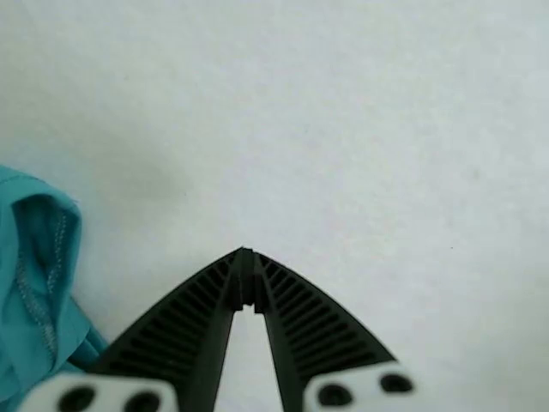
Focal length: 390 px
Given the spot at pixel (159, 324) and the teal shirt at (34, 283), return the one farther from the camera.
teal shirt at (34, 283)

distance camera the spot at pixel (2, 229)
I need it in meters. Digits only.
0.126

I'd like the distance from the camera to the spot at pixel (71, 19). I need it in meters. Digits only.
0.137

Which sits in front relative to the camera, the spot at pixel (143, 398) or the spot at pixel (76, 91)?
spot at pixel (143, 398)

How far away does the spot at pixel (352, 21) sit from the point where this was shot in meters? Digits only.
0.138

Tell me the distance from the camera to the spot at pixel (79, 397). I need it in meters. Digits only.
0.072

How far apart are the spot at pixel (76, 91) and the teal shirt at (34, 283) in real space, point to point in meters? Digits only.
0.077

